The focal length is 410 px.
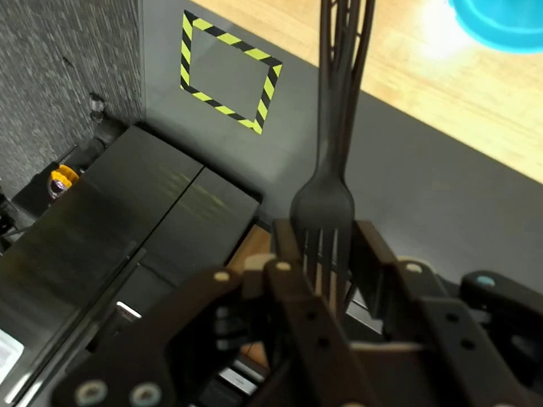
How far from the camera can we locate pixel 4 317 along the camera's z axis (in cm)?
164.3

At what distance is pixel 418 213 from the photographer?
189.8 centimetres

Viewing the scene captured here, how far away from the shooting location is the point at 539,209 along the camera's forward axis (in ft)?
5.20

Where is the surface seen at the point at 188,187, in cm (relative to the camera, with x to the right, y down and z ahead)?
(-46.0, -8.9, 225.8)

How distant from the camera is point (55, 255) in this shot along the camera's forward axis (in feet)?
6.02

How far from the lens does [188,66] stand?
198.9cm

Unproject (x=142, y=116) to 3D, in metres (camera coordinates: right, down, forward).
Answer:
(-0.783, -0.530, 2.474)

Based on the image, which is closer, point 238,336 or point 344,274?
point 238,336

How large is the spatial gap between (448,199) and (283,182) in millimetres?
837

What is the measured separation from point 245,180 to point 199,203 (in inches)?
12.93

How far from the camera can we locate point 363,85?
41.4 cm

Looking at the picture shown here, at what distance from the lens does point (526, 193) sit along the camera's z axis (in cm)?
156.5

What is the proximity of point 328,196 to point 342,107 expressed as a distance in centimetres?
3.7

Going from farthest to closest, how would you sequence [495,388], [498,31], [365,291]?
[498,31] > [365,291] > [495,388]

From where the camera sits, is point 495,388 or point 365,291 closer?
point 495,388

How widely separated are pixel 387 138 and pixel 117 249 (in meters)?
1.31

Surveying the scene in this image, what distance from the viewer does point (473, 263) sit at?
194.7cm

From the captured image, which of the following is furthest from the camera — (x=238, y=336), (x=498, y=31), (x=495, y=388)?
(x=498, y=31)

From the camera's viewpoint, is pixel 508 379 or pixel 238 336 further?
pixel 238 336

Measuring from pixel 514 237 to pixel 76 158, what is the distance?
7.575 feet

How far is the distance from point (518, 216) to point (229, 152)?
1394 mm

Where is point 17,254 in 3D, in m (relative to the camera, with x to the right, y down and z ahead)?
(-1.129, 0.225, 1.790)

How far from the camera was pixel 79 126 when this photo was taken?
294.7cm
